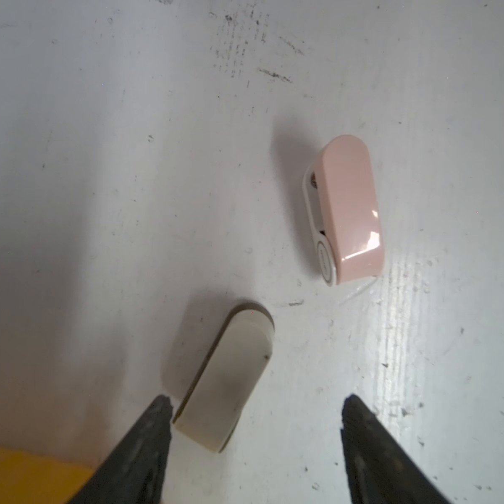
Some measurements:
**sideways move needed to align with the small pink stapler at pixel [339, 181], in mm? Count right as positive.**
40

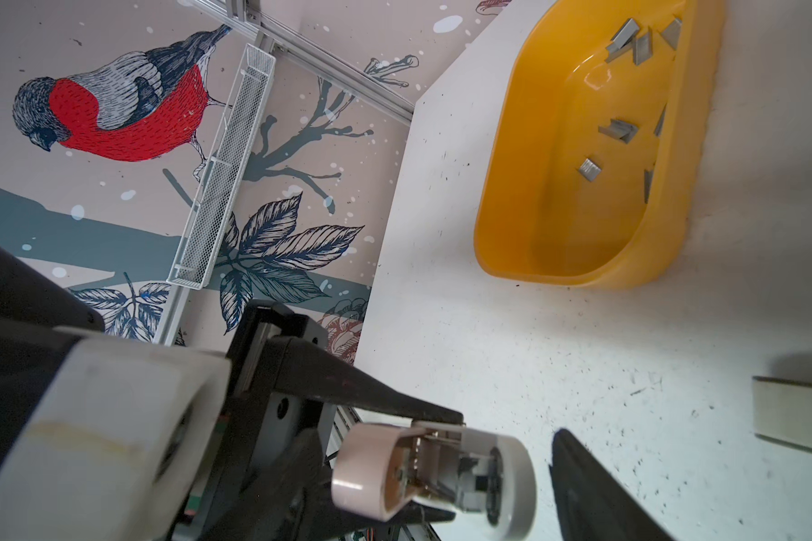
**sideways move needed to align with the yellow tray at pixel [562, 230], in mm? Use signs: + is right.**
124

